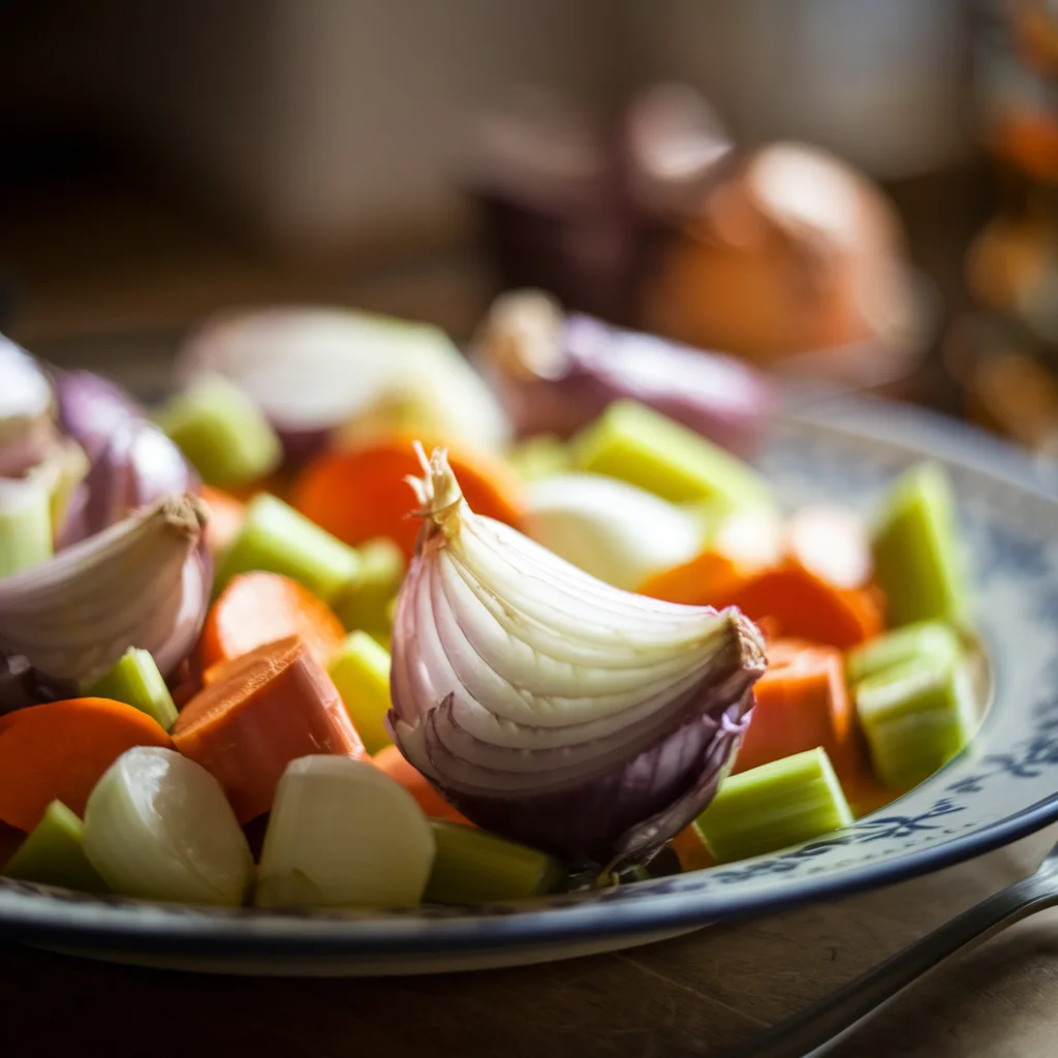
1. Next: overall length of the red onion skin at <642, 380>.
5.8 centimetres.
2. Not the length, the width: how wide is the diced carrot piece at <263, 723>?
2.2 centimetres.
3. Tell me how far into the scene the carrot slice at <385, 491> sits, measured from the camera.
39.2 centimetres.
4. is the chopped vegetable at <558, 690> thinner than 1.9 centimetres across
No.
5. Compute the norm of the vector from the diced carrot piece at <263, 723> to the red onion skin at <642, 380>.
16.0 centimetres.
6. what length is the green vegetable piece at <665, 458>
3.9 centimetres.
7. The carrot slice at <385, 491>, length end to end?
4.1 centimetres.
